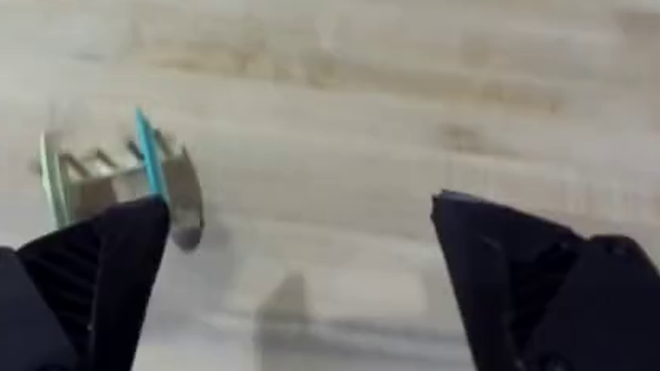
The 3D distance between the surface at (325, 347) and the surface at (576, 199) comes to 273 mm.
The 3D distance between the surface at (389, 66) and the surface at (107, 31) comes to 282 mm.
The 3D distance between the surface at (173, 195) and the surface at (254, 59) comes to 157 mm.
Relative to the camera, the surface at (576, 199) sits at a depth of 566 mm.
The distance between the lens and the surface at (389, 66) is 582 mm.
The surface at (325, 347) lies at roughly 514 mm from the camera.
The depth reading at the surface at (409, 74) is 582 mm.
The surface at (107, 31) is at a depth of 565 mm.
